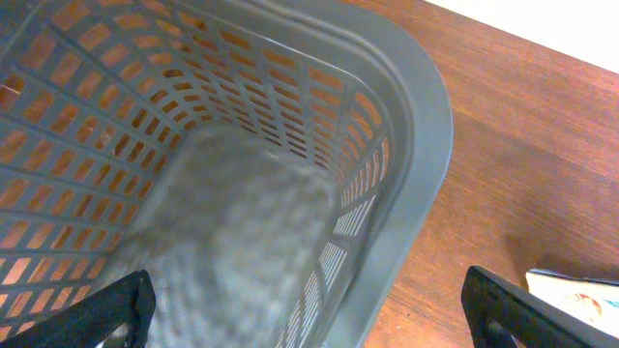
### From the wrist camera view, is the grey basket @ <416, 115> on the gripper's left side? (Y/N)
N

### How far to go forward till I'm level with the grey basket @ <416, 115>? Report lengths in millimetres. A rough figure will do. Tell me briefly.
Around 71 millimetres forward.

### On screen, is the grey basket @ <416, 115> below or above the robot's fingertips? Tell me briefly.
In the picture, the grey basket @ <416, 115> is above the robot's fingertips.

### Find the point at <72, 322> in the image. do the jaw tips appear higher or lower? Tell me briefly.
The jaw tips are higher in the image.

